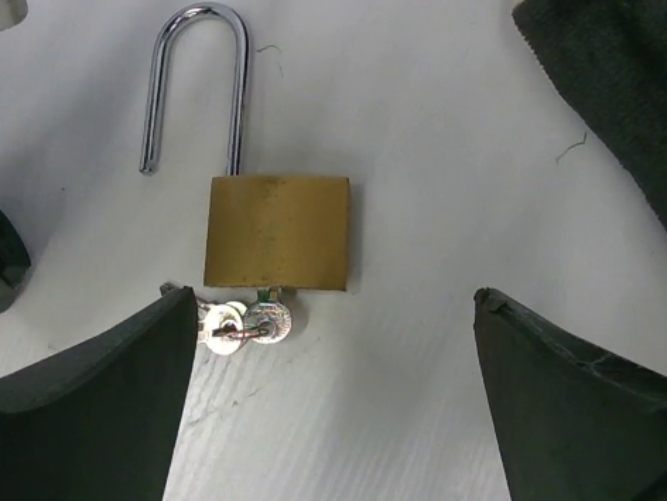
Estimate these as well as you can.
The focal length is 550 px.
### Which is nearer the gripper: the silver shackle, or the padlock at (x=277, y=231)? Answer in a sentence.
The padlock sits closer.

